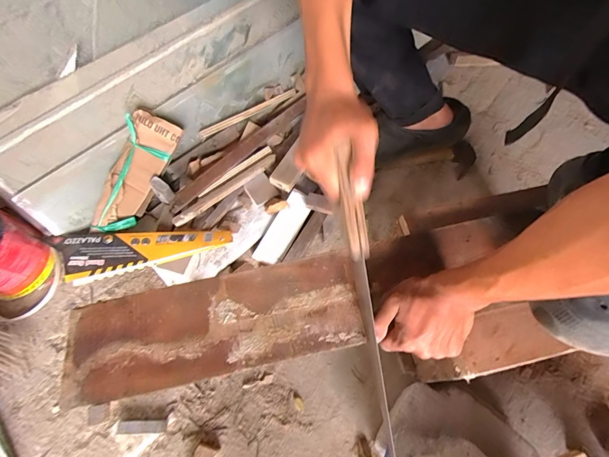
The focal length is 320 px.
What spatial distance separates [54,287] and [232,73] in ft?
1.958

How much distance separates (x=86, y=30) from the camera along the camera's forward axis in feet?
1.933

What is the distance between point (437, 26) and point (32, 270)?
0.787 meters

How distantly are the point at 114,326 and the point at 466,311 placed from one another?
418mm

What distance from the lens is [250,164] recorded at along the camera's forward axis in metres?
0.734

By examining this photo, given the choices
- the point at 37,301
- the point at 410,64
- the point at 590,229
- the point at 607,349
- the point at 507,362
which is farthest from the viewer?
the point at 37,301

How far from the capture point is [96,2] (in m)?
0.576

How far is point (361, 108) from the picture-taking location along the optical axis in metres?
0.304

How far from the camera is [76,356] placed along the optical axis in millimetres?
378

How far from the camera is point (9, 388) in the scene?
56.2 centimetres

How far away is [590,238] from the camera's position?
0.680 ft

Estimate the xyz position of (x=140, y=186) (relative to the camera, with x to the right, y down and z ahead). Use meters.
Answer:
(-0.337, -0.086, 0.657)

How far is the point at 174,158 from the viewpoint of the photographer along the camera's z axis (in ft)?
2.330

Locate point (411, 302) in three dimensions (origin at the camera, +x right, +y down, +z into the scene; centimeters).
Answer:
(12.0, 8.3, 35.9)

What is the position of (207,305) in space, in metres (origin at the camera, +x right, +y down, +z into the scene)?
(-0.123, 0.097, 0.404)

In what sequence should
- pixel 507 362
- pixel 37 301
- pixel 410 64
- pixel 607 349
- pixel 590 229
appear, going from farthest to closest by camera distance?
pixel 37 301 > pixel 410 64 > pixel 507 362 > pixel 607 349 > pixel 590 229

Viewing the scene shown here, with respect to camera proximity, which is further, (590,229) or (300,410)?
(300,410)

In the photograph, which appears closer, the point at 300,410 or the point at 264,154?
the point at 300,410

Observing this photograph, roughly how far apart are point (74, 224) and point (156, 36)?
41.8 centimetres

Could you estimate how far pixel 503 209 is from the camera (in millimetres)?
450

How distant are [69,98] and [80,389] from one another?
20.48 inches

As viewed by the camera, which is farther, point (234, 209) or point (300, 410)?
point (234, 209)

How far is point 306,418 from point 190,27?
810mm
